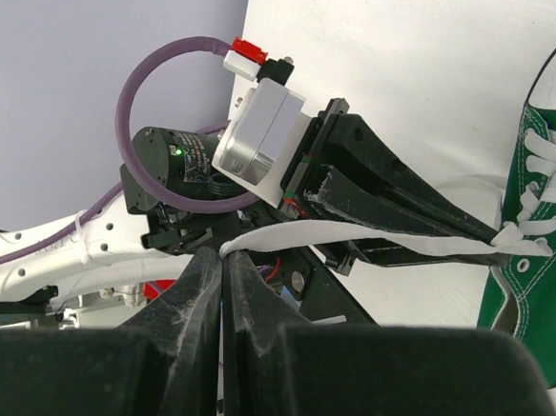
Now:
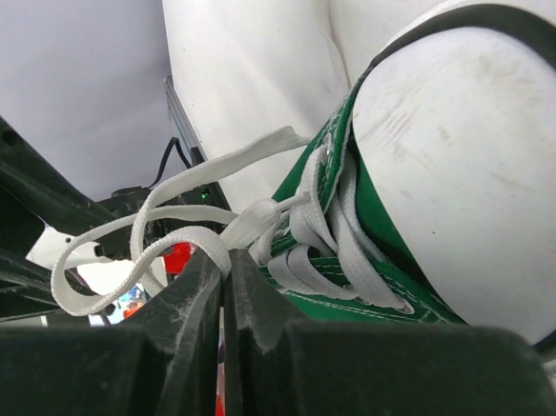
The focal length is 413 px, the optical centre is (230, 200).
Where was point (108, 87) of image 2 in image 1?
hidden
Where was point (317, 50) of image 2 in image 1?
[473, 109]
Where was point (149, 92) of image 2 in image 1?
hidden
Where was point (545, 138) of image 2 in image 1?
out of view
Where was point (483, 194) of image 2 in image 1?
out of view
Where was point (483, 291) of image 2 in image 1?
out of view
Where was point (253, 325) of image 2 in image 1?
on the gripper
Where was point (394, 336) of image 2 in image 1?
on the gripper
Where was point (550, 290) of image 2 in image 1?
out of view
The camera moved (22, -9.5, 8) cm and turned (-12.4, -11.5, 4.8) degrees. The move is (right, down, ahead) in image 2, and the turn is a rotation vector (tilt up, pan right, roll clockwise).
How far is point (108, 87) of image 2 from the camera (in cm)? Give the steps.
Match in image 1: hidden, so can't triangulate
Depth by eye: about 69.8 cm
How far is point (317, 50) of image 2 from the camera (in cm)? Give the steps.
Match in image 1: (473, 109)
Lens distortion: small
Corrected for the turn = (473, 109) rotated by (12.4, 11.5, -4.8) degrees = (617, -47)
Parallax in x = 617 - 317 = 300 px
Pixels from centre = 617 - 230 = 387 px
Depth = (focal length * move right - pixels from centre * move ahead) / parallax = (413 * 22 - 387 * 8) / 300 = (9086 - 3096) / 300 = 5990 / 300 = 20.0 cm
